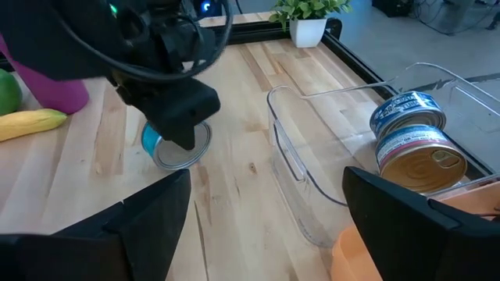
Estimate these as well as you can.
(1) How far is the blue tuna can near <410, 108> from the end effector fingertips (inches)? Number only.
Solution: 11.1
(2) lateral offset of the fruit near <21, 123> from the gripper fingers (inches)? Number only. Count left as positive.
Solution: +13.7
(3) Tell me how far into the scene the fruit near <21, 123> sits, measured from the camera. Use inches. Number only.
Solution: 14.6
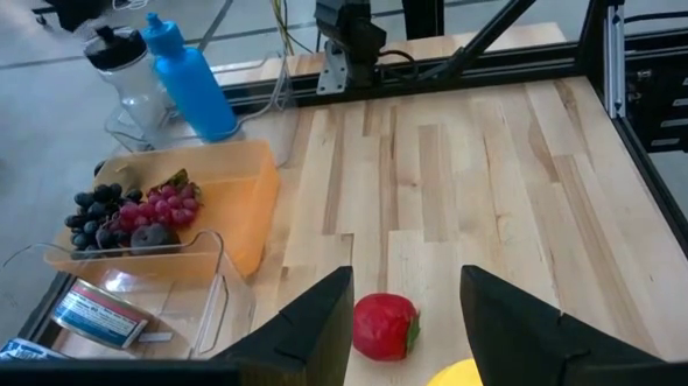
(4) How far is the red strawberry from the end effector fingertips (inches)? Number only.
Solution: 9.8
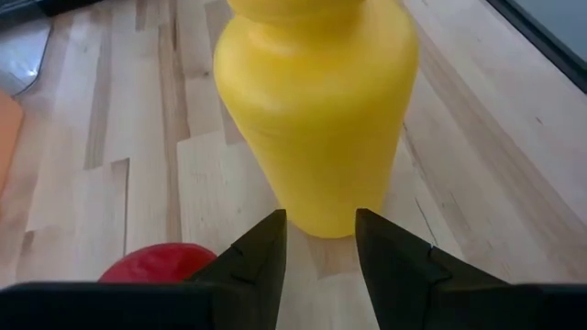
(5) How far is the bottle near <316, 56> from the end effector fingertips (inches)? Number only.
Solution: 2.2
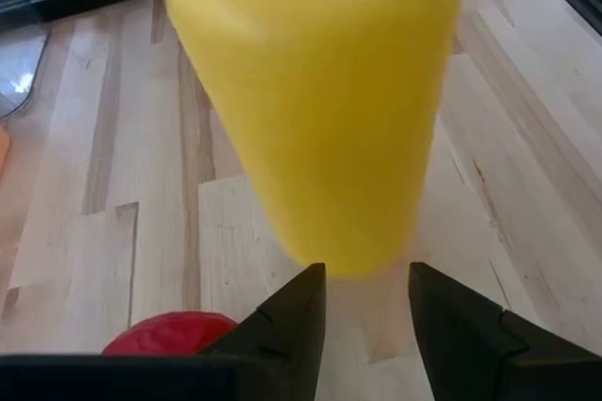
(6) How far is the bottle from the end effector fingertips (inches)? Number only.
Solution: 2.3
